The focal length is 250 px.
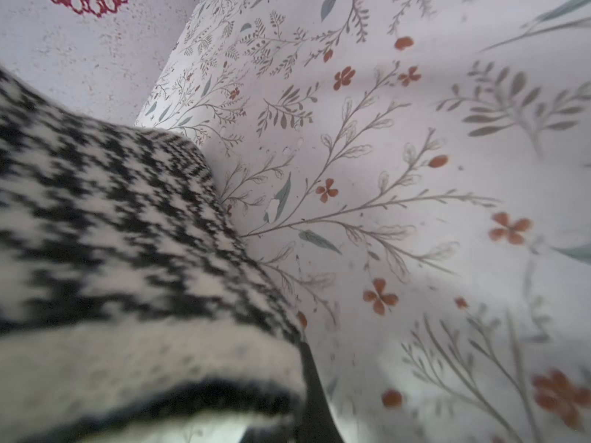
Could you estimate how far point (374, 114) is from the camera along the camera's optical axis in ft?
0.488

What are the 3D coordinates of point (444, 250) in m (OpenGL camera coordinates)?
(0.063, -0.011, -0.106)

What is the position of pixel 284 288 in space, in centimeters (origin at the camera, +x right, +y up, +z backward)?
(-0.7, -3.6, -14.4)

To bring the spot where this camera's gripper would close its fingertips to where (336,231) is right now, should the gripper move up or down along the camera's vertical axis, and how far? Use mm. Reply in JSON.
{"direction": "up", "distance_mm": 45}

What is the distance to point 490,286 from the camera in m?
0.094

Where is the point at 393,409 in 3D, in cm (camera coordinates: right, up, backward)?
(3.8, -6.8, -9.8)

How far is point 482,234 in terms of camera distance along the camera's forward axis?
101 millimetres

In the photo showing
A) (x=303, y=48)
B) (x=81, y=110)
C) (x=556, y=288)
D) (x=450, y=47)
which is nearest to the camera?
(x=556, y=288)

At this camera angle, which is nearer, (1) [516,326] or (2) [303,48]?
(1) [516,326]

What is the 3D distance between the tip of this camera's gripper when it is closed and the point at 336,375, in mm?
30

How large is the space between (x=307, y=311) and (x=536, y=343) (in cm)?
8.7

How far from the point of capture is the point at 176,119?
0.321 m

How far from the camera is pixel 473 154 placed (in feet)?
0.367

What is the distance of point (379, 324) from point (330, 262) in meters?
0.037

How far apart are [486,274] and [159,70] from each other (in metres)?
0.591

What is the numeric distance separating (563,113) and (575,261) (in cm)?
5.5

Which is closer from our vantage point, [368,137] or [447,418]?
[447,418]

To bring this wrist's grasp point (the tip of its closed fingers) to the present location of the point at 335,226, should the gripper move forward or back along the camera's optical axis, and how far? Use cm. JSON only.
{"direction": "forward", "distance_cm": 4.3}

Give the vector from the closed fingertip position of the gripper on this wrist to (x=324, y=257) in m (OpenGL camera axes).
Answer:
(0.017, 0.031, -0.040)

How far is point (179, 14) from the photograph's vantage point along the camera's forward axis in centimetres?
47.5

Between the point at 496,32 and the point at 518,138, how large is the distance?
59 mm

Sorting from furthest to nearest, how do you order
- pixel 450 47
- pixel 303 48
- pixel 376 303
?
pixel 303 48
pixel 450 47
pixel 376 303

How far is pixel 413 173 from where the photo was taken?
0.124 meters

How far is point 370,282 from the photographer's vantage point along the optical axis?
118mm

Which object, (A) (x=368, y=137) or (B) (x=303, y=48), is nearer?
(A) (x=368, y=137)

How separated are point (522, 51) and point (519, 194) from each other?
6.7cm

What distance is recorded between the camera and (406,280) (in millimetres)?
110
